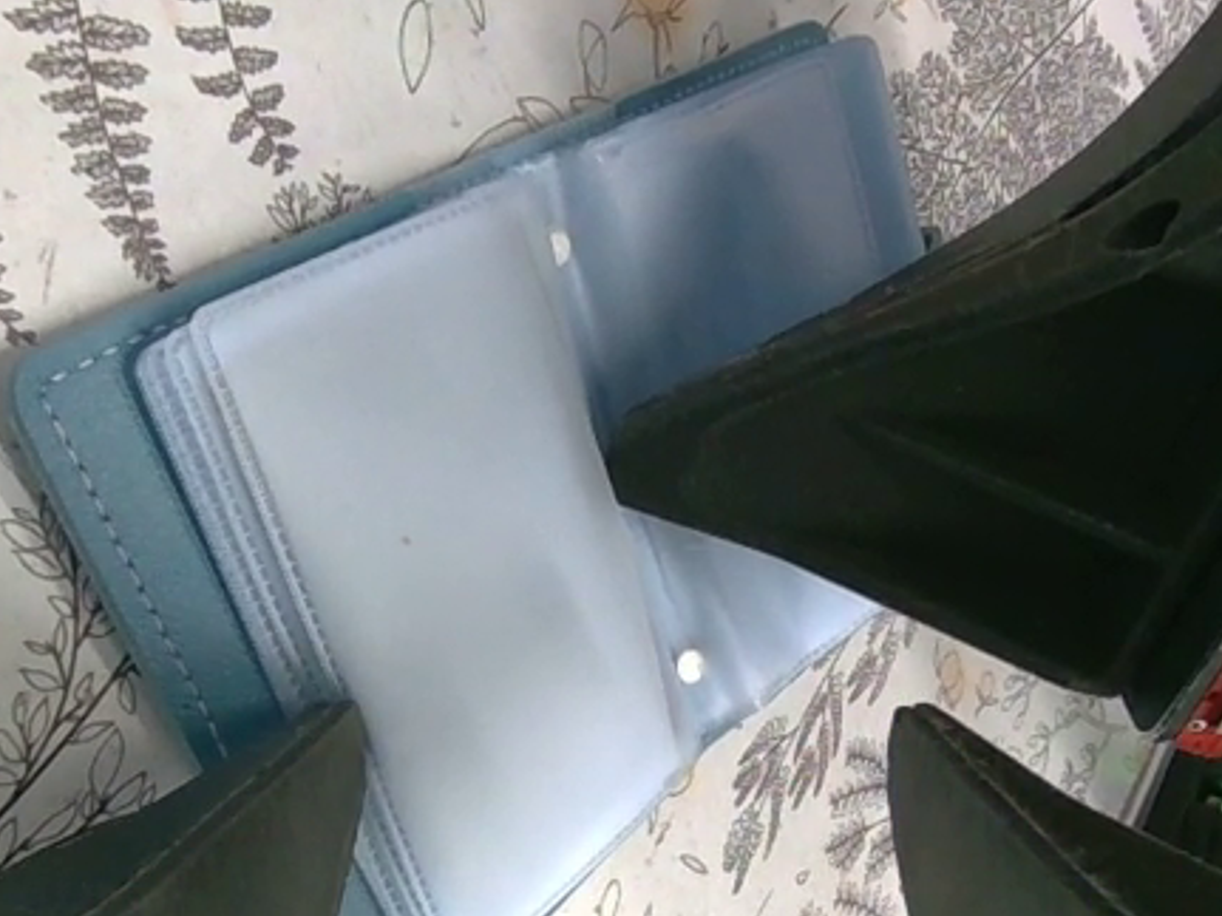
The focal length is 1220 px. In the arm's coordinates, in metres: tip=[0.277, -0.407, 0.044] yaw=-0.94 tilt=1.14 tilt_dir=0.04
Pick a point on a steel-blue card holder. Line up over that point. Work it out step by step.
Steel-blue card holder: at (92, 438)
Where the gripper would land: (476, 700)
Error right in the picture: about -0.052 m
Error up in the picture: about 0.033 m
Picture right, in the arm's axes = (cos(yaw), sin(yaw)) = (cos(-0.94), sin(-0.94)) = (0.590, -0.808)
Picture up, in the arm's axes = (-sin(yaw), cos(yaw)) = (0.808, 0.590)
Move = error right * picture right + error up * picture up = -0.052 * (0.590, -0.808) + 0.033 * (0.808, 0.590) = (-0.004, 0.061) m
Target = tip + move = (0.277, -0.407) + (-0.004, 0.061) = (0.273, -0.346) m
Length of the move = sqrt((-0.004)^2 + 0.061^2) = 0.061 m
Lined up already (within 0.02 m)? 0.061 >= 0.02, so no
